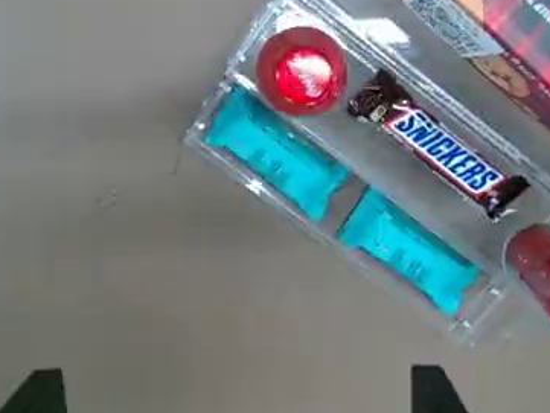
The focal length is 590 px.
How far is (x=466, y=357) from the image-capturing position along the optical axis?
568 mm

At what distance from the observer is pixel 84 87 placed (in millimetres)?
516

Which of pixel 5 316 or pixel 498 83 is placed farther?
pixel 5 316

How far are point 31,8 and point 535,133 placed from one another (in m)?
0.42

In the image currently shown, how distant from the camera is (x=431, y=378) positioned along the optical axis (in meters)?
0.13

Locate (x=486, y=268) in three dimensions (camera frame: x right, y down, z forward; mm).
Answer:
(186, 54, 523)

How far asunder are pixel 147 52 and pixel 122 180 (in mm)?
117

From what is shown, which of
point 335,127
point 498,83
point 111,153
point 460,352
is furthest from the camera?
point 460,352

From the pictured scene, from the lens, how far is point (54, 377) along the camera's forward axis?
0.15 m

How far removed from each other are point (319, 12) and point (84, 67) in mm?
248

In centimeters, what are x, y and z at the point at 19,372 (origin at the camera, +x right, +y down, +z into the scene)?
(-25.0, 16.1, 58.6)

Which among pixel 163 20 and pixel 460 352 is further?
pixel 460 352

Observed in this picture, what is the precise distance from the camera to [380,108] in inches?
16.55

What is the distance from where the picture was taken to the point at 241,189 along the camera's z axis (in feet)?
1.75

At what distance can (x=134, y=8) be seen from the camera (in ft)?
1.63

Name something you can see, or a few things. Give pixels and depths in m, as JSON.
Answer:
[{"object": "Coca-Cola bottle", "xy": [303, 76], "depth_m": 0.255}]

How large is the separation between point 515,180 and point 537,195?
22 millimetres

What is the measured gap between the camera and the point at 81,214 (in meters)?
0.55
